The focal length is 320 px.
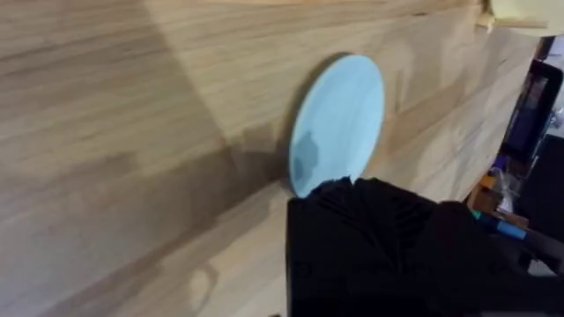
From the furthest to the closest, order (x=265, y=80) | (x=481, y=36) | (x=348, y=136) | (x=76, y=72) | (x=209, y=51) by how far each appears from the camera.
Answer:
(x=481, y=36) > (x=348, y=136) > (x=265, y=80) > (x=209, y=51) > (x=76, y=72)

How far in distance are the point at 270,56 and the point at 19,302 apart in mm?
153

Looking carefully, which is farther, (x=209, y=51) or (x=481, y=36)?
(x=481, y=36)

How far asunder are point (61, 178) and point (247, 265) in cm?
13.5

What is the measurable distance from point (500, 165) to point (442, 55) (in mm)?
2229

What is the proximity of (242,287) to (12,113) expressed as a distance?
0.563 feet

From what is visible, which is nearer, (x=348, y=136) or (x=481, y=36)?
(x=348, y=136)

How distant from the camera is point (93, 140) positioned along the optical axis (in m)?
0.12

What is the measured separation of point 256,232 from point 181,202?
70mm

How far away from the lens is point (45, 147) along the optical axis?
0.364 feet

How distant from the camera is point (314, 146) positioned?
0.22 meters

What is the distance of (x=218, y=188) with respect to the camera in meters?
0.18

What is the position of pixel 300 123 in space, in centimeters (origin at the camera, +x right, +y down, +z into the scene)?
(1.3, -2.4, 19.9)

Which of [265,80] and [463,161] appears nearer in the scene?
[265,80]

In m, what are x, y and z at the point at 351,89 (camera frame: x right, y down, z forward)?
(0.052, -0.052, 0.231)

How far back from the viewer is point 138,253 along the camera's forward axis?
0.501 feet

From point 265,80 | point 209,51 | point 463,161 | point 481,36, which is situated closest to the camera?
point 209,51

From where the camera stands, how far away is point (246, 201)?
0.20 meters

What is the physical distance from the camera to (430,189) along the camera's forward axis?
0.52 meters

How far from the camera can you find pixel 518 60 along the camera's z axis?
26.89 inches

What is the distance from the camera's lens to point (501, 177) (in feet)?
6.70

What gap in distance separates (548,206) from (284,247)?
2.36 meters

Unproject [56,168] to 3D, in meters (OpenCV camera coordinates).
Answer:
(-0.080, 0.002, 0.115)
